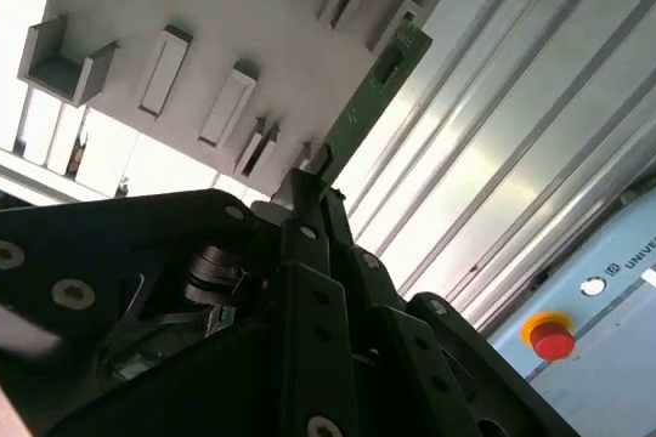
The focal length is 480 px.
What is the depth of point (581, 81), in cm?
30.9
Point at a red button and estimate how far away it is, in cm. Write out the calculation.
Pixel: (552, 339)
Edges: (543, 323), (561, 358)
Span in the image = √((561 - 543)² + (358 - 323)²) = 39 px
Physical span ≈ 3.0 cm
Distance = focal length · physical span / span in the image = 480 · 3.0 / 39 = 36.9 cm
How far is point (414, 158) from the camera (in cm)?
34.2
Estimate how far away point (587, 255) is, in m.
0.341
